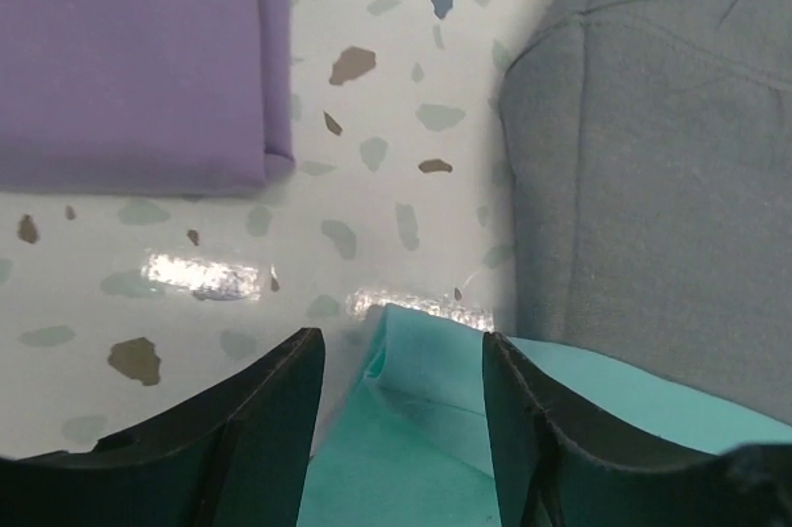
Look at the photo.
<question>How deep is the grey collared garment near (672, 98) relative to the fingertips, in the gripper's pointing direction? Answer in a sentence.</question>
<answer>I'd say 4.2 in.</answer>
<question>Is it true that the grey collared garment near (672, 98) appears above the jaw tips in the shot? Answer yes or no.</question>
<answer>Yes.</answer>
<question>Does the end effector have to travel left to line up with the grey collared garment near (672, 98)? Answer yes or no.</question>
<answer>No.</answer>
